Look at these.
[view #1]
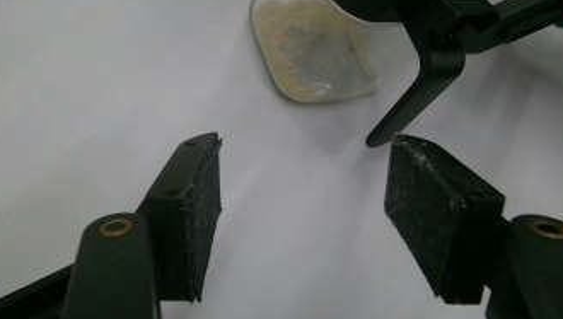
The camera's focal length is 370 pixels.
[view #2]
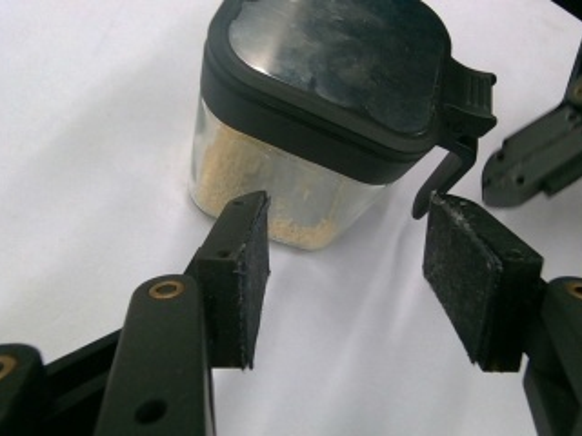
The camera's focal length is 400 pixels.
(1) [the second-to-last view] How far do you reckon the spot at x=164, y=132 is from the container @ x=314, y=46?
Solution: 3.7 inches
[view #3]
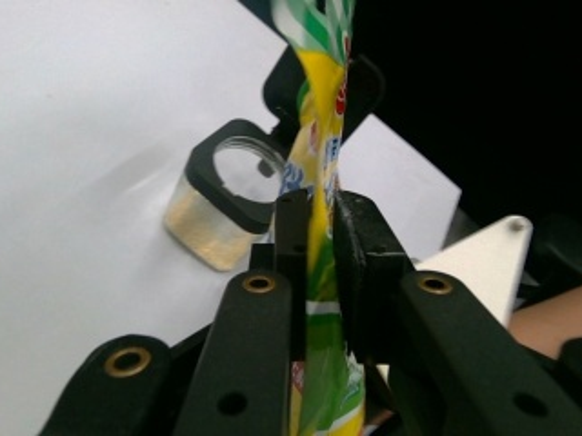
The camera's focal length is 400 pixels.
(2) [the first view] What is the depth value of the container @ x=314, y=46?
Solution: 8.0 inches
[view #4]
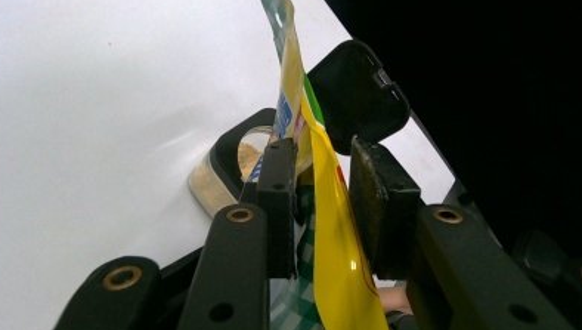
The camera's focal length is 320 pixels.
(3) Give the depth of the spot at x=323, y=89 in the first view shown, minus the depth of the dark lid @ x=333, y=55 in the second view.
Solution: 3.6 inches
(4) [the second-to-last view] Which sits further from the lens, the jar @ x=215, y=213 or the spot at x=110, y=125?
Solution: the spot at x=110, y=125
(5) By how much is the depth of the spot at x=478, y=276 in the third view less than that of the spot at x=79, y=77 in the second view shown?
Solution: 1.1 inches
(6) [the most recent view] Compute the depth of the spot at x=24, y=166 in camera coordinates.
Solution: 9.0 inches
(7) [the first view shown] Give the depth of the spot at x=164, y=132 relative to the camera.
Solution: 6.6 inches
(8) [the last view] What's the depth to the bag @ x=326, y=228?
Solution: 3.5 inches
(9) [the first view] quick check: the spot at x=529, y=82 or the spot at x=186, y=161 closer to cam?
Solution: the spot at x=186, y=161
